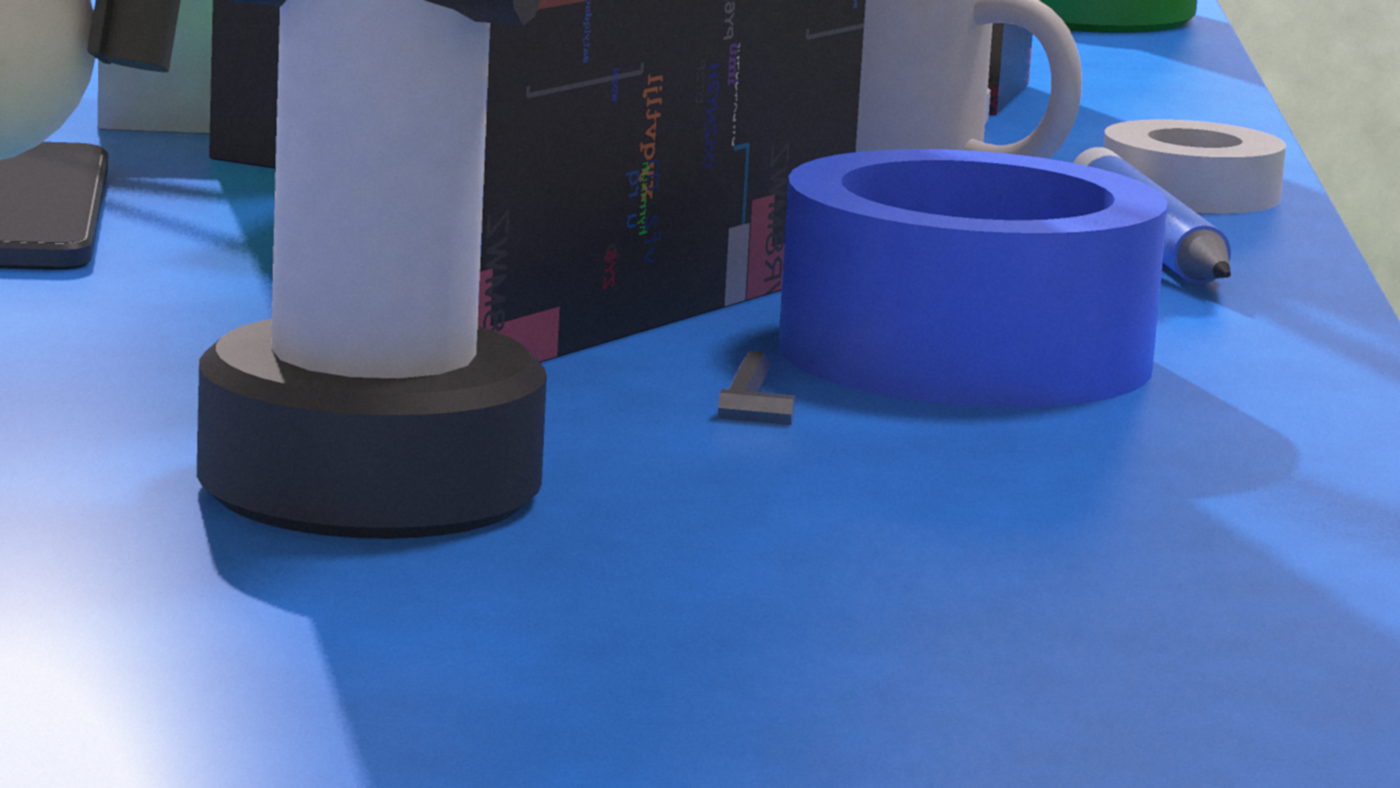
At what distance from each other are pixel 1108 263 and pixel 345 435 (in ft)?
0.818

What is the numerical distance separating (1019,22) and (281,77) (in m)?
0.392

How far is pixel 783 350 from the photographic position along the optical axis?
109.7cm

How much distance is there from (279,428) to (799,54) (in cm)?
29.4

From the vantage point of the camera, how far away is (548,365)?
107.4cm

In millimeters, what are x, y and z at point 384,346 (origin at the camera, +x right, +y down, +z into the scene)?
(-73, -11, 918)

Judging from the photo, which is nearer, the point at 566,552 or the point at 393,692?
the point at 393,692

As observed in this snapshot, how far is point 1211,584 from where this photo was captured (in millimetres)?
918

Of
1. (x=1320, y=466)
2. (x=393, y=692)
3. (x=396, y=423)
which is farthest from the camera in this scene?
(x=1320, y=466)

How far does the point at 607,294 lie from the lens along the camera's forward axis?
1.095 metres

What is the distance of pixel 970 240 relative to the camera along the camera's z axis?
104.6cm

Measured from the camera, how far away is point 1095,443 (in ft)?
3.376

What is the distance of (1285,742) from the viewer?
0.817 m

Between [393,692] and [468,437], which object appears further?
[468,437]

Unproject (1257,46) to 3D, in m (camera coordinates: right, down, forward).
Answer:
(0.619, -0.386, 4.389)

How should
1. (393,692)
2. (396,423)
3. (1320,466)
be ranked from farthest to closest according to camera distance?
(1320,466) > (396,423) > (393,692)

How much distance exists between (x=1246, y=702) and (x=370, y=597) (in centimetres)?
19.3

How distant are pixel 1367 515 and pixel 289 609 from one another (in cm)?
28.0

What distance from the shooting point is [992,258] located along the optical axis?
3.436 ft

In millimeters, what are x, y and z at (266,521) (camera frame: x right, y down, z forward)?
(-101, 30, 920)

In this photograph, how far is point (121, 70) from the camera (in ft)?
4.374

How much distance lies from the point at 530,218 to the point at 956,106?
0.246 metres
